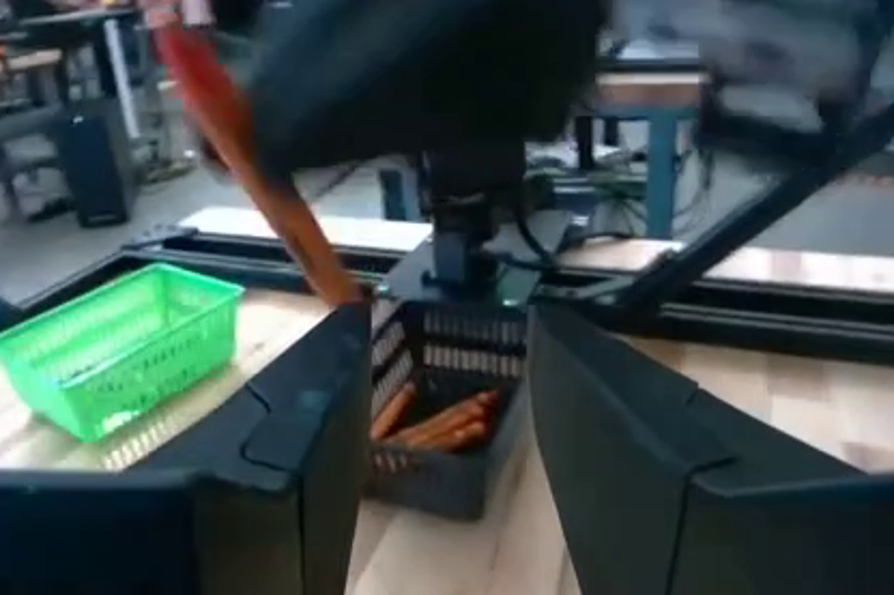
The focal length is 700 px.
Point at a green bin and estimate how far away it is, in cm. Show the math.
Pixel: (110, 381)
Opposite edges: (22, 399), (239, 296)
Span in pixels = √((239 - 22)² + (399 - 296)²) = 240 px
Real span ≈ 16.0 cm
Depth = focal length · real span / span in pixels = 700 · 16.0 / 240 = 46.7 cm
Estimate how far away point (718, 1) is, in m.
0.144
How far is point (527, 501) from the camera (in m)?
0.375
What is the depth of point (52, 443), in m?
0.462
